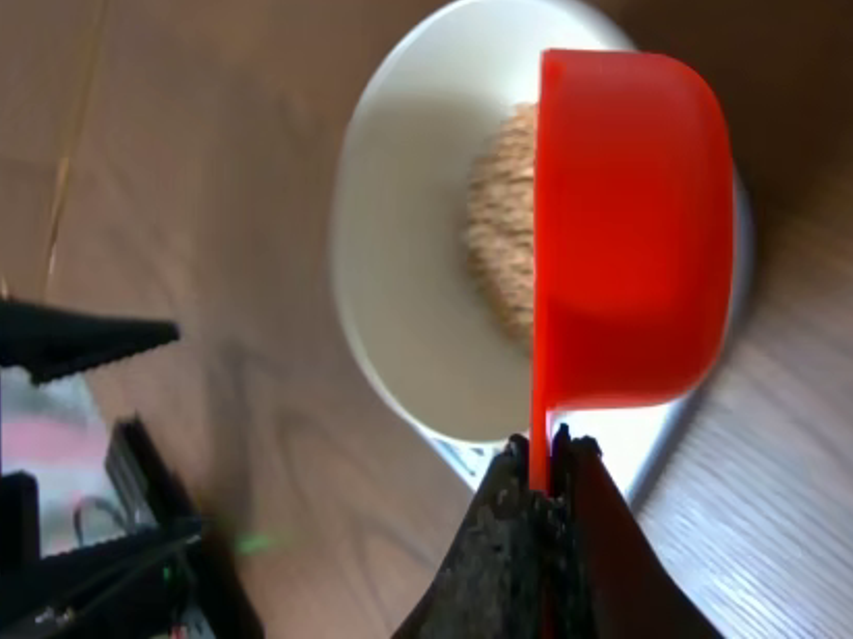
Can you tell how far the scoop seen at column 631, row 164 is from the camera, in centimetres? ~9.4 centimetres.
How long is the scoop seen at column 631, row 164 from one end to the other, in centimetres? ~5.4 centimetres.
